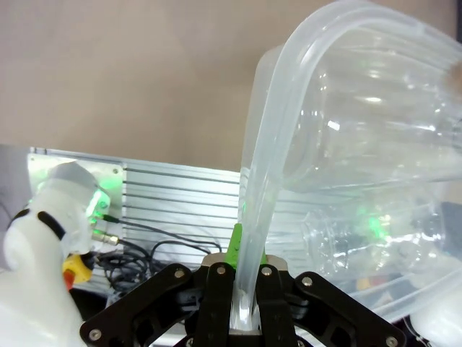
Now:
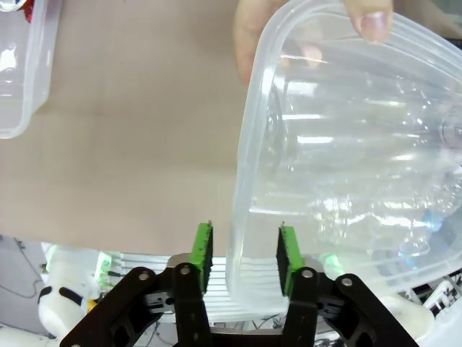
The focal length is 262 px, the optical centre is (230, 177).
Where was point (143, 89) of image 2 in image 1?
out of view
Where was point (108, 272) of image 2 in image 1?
[104, 216]
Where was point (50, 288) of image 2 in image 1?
[28, 210]
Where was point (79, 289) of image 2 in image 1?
[63, 220]
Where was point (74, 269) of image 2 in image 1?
[63, 198]
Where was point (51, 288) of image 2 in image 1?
[29, 210]
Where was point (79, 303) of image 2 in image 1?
[59, 237]
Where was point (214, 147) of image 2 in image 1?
[256, 18]
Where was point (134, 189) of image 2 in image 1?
[157, 61]
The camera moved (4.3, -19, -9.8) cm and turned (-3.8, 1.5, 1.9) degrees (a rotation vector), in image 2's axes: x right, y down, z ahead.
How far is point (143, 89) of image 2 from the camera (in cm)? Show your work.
Same point in image 1: out of view, so can't triangulate
Depth ≈ 33.2 cm
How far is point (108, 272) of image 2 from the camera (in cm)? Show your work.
Same point in image 1: (104, 216)
Lens distortion: too large to triangulate
Depth ≈ 61.0 cm
